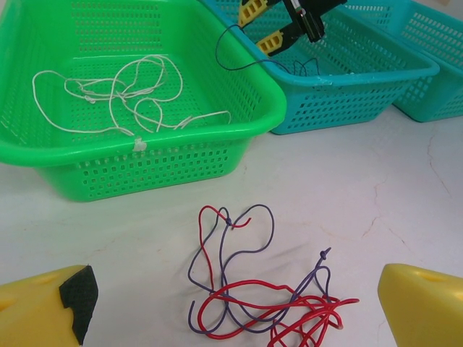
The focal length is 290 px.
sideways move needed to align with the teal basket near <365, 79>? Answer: 15.0 centimeters right.
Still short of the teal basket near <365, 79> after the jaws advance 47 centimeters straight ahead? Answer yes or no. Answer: No.
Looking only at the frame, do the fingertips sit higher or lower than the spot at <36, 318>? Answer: Higher.
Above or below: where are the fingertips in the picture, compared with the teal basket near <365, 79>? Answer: Below.
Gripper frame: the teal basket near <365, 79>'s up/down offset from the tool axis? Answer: 2.9 centimeters up.
